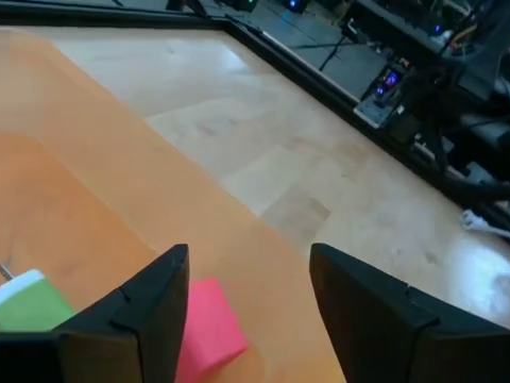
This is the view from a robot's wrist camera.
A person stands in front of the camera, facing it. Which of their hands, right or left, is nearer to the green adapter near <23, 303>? right
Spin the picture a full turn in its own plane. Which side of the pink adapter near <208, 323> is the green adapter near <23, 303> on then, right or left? left
